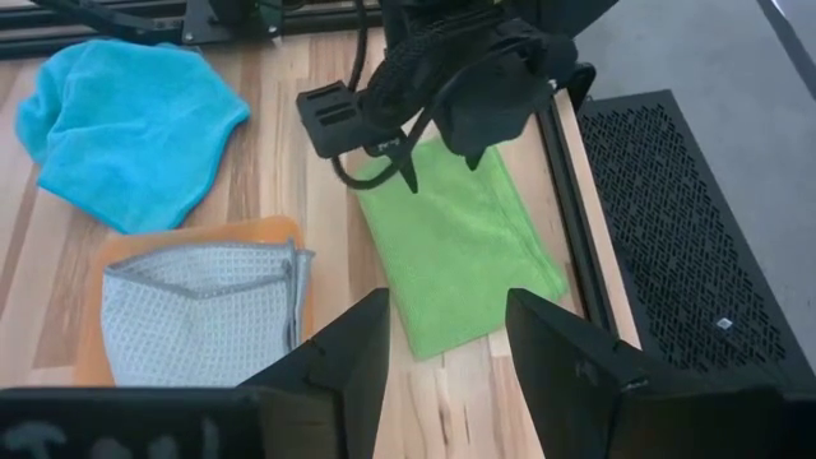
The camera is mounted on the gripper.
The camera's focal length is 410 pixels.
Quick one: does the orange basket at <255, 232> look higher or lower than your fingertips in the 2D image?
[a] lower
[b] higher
[b] higher
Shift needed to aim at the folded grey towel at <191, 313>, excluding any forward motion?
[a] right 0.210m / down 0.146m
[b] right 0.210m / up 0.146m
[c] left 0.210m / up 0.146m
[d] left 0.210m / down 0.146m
[d] left 0.210m / down 0.146m
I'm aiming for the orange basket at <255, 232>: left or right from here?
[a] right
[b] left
[b] left
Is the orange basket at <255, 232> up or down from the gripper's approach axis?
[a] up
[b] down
[b] down
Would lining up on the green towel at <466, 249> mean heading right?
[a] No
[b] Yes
[b] Yes
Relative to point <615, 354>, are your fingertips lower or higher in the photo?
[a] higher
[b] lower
[a] higher
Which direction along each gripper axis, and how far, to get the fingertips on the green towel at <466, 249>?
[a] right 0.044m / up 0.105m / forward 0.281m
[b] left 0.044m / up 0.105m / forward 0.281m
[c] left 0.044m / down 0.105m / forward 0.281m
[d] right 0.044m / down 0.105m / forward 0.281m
[d] right 0.044m / down 0.105m / forward 0.281m
